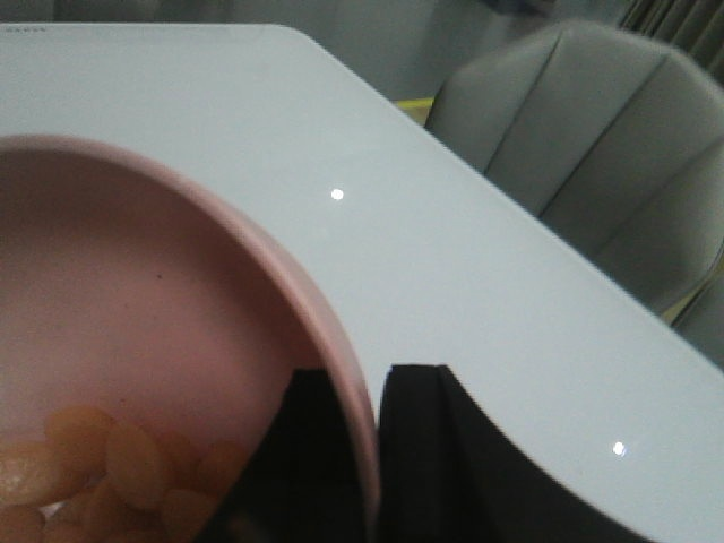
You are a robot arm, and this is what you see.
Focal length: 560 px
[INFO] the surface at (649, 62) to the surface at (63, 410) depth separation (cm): 70.0
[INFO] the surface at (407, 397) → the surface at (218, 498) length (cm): 7.4
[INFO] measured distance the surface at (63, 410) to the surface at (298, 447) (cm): 10.7
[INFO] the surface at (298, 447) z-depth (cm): 8.5
